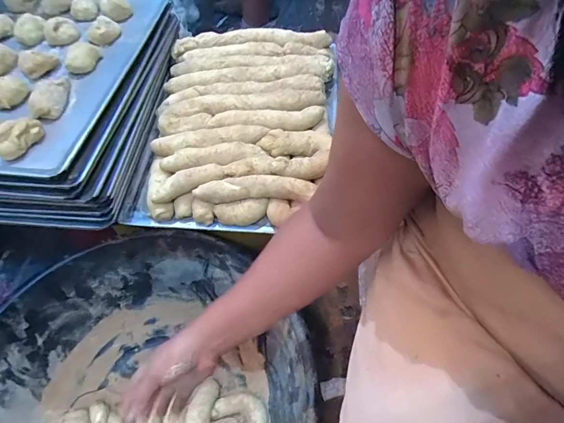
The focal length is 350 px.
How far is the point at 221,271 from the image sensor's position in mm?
696

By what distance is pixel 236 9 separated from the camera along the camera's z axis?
1.424 metres

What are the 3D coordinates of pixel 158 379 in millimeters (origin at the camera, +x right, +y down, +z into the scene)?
(-147, 200, 412)

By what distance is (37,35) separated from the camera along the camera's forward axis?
568mm

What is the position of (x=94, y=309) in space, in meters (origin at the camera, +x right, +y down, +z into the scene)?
(-0.385, 0.200, 0.709)

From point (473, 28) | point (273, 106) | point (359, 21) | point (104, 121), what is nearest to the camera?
point (473, 28)

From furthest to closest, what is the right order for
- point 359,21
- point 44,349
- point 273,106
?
point 44,349 → point 273,106 → point 359,21

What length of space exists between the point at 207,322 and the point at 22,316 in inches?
16.63

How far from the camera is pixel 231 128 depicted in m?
0.542

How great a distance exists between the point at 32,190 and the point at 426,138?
44.7 cm

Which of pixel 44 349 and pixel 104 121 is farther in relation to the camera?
pixel 44 349

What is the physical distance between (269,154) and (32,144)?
307mm

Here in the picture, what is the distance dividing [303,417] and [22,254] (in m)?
0.783

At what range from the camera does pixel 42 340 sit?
2.115ft

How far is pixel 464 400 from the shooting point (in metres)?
0.252

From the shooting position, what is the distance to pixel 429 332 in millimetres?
294

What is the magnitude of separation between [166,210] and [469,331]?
399 mm

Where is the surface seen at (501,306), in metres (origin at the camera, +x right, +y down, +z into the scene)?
(0.162, 0.070, 0.254)

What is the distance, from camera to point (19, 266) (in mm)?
836

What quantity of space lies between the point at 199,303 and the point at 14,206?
1.283 ft

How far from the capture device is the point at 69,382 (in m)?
0.674

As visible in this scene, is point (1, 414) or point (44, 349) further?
point (44, 349)

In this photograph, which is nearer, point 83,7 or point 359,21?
point 359,21
